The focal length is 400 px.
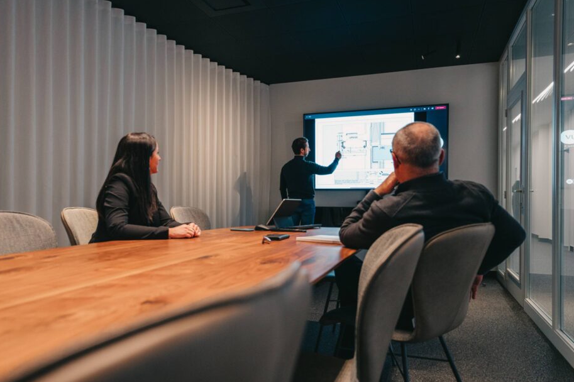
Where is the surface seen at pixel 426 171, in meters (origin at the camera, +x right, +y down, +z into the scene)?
(0.57, -0.08, 1.63)

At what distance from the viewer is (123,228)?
2000 mm

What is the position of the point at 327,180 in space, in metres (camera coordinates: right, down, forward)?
(0.56, -0.15, 5.58)

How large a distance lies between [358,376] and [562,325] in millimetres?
2292

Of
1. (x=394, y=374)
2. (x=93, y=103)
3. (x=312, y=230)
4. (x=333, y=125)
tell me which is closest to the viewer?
(x=394, y=374)

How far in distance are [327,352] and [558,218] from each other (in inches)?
66.0

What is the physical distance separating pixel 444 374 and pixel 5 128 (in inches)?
125

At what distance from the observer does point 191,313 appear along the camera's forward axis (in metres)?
0.24

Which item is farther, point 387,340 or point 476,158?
point 476,158

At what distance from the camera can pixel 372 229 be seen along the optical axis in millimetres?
1572

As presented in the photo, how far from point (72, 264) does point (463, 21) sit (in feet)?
13.0

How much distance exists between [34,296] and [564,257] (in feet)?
9.12

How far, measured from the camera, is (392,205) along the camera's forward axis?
1.51 meters

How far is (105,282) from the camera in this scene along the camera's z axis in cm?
94

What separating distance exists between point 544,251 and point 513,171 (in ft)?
4.48

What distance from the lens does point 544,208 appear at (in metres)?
2.96

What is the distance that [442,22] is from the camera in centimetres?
386

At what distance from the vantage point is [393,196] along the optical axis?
5.11ft

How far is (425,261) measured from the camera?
1177mm

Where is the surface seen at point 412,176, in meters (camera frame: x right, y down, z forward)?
(0.52, -0.06, 1.66)

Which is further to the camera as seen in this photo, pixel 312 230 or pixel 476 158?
pixel 476 158

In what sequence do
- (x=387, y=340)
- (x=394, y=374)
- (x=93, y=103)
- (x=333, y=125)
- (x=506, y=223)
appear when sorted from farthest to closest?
(x=333, y=125)
(x=93, y=103)
(x=394, y=374)
(x=506, y=223)
(x=387, y=340)

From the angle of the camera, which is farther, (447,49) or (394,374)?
(447,49)
